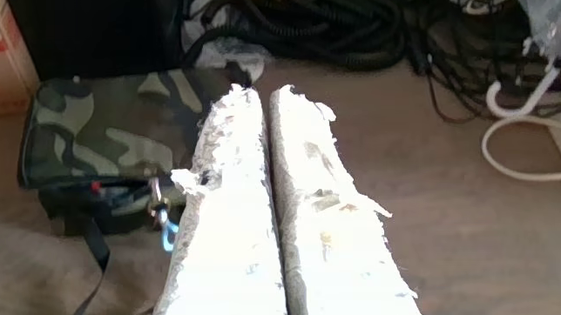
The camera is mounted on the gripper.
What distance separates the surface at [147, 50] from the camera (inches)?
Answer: 39.0 inches.
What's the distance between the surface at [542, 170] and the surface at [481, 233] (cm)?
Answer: 16.3 centimetres.
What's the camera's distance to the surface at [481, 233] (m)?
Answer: 0.855 metres.
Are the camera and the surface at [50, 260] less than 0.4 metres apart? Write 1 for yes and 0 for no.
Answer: 0
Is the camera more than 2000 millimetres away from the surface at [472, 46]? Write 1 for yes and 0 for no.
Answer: 0
